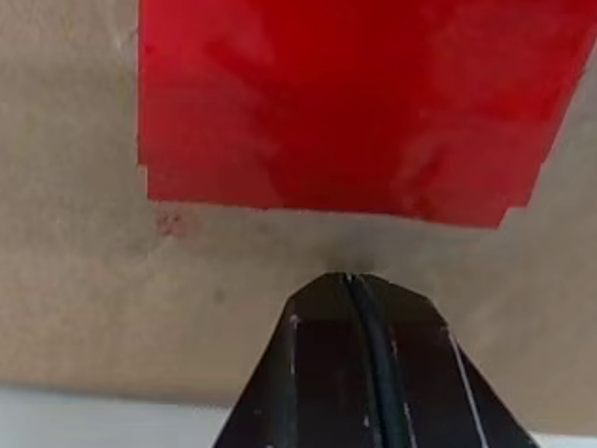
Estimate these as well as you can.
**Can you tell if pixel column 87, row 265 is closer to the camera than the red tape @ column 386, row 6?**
No.

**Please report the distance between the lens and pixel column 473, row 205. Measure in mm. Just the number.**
85

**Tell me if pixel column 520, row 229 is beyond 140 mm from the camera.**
No.

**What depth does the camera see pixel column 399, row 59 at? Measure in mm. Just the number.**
70

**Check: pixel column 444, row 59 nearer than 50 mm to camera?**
No.

